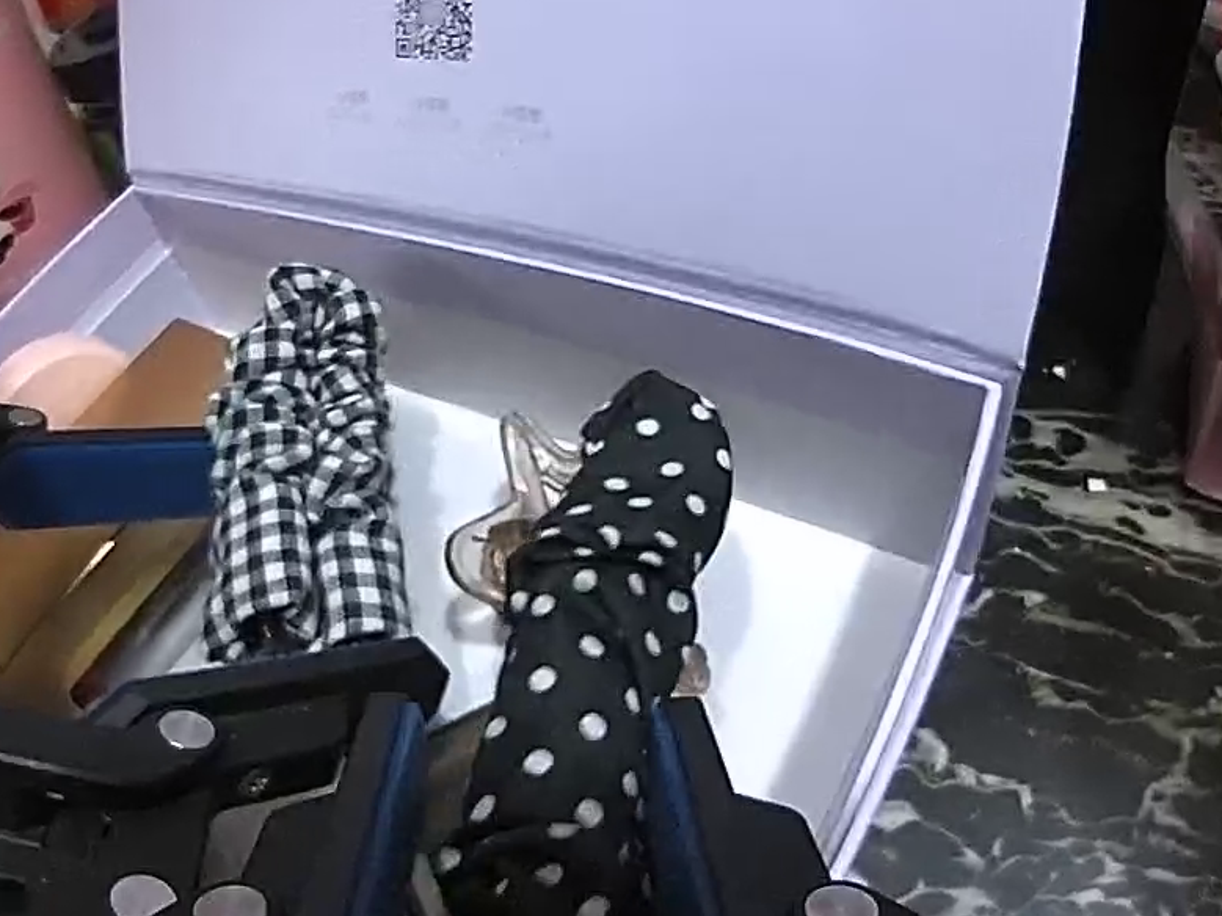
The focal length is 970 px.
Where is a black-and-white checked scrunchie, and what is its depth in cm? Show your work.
Pixel: (305, 477)
Edge pixels: (214, 466), (390, 450)
Apparent size = √((390 − 214)² + (466 − 450)²) = 177 px
True size ≈ 3.3 cm
Distance = focal length × true size ÷ apparent size = 970 × 3.3 ÷ 177 = 18.1 cm
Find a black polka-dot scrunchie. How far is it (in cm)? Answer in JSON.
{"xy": [540, 866], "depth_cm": 10.1}
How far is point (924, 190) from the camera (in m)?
0.131
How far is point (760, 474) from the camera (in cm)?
18.7
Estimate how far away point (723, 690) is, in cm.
17.5
